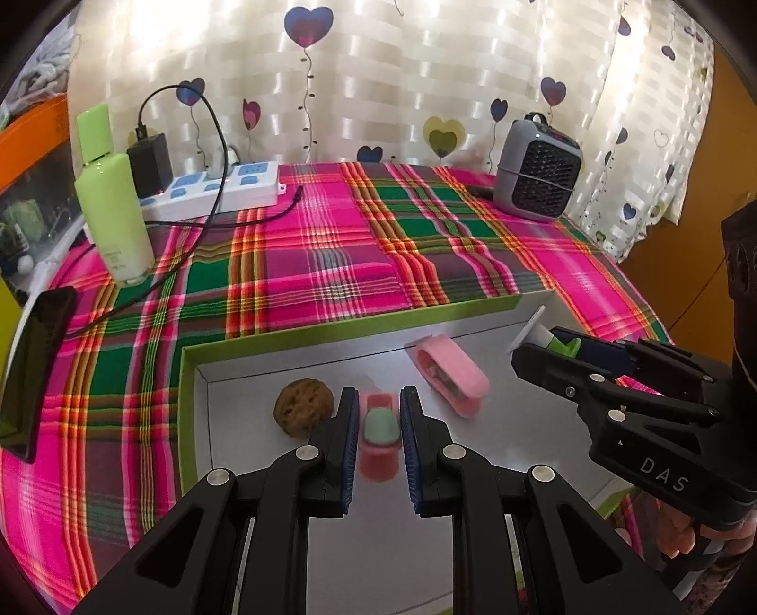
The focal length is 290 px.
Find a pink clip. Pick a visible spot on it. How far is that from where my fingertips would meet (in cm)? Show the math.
Where the fingertips would meet: pixel (377, 398), depth ≈ 13.1 cm
Pink clip: pixel (443, 362), depth ≈ 14.9 cm
Forward = object depth - fingertip depth = 14.9 - 13.1 = 1.8 cm
Right of the fingertips ≈ 3.4 cm
Down from the fingertips ≈ -1.4 cm
Distance = sqrt(forward^2 + right^2 + down^2) = sqrt(1.8^2 + 3.4^2 + (-1.4)^2) = 4.1 cm
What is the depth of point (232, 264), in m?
0.21
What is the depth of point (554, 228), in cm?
34.8
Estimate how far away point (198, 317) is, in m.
0.17
